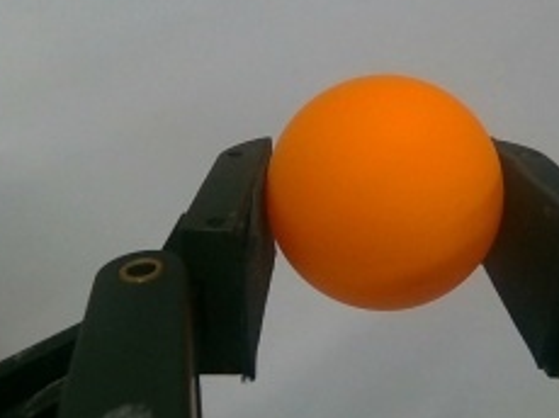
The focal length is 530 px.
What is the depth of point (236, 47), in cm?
28.2
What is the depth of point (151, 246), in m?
0.230
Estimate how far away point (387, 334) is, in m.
0.228
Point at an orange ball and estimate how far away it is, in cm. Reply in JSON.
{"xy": [385, 168], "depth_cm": 8.2}
